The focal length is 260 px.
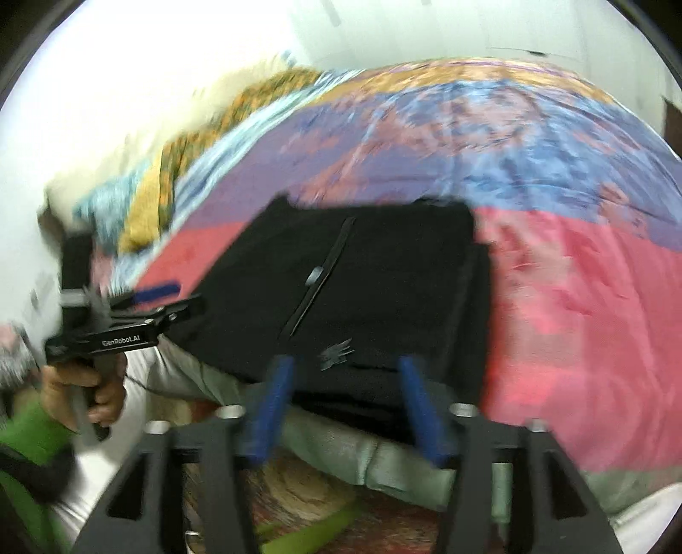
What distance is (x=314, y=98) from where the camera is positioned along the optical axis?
0.922 m

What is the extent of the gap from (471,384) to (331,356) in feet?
0.274

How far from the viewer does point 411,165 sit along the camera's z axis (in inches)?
13.21

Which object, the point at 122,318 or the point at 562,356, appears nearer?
the point at 562,356

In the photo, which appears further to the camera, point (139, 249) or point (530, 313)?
point (139, 249)

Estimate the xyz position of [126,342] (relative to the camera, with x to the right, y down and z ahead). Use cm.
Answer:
(-18.7, 4.4, 16.5)

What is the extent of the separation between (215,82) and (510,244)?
1.503m

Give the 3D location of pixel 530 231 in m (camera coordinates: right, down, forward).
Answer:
(0.179, -0.058, 0.201)

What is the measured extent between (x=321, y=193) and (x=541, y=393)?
14.41 inches

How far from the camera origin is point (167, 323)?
20.6cm

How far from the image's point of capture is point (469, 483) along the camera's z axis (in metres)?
0.047

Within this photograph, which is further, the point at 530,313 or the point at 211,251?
the point at 211,251

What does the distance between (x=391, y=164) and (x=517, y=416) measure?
356 mm

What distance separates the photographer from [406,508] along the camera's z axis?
410 mm

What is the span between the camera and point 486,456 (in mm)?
54

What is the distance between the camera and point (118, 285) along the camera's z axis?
555 millimetres

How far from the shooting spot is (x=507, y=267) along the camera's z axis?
0.188 metres

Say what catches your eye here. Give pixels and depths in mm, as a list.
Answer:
- small silver emblem (337,354): 154 mm
- yellow patterned cloth (171,187): 681 mm
